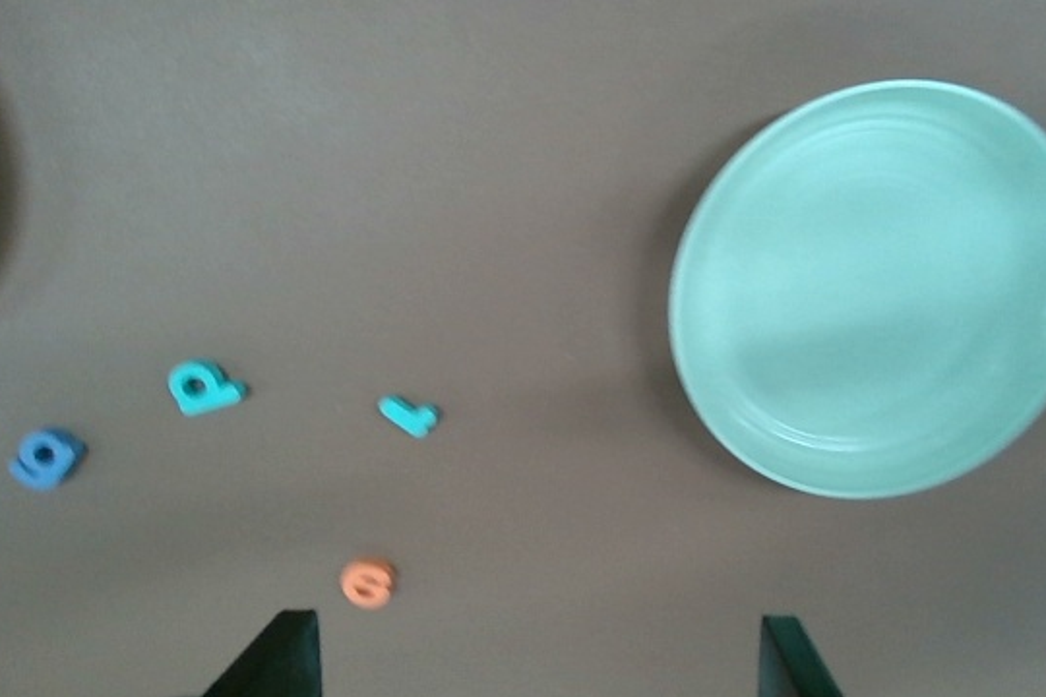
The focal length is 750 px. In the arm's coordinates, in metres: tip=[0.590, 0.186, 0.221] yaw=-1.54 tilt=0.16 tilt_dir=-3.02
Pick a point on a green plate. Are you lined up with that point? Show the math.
Green plate: pixel (882, 297)
Spot straight below the gripper: (562, 359)
Error right in the picture ≈ 0.156 m
Error up in the picture ≈ 0.031 m
Picture right, in the arm's axes = (cos(yaw), sin(yaw)) = (cos(-1.54), sin(-1.54)) = (0.031, -1.000)
Picture up, in the arm's axes = (-sin(yaw), cos(yaw)) = (1.000, 0.031)
Move = error right × picture right + error up × picture up = 0.156 × (0.031, -1.000) + 0.031 × (1.000, 0.031) = (0.036, -0.155) m
Target = tip + move = (0.590, 0.186) + (0.036, -0.155) = (0.626, 0.031) m
Distance to move = √(0.036² + (-0.155)²) = 0.159 m
Lined up (within 0.02 m)? 0.159 ≥ 0.02, so no
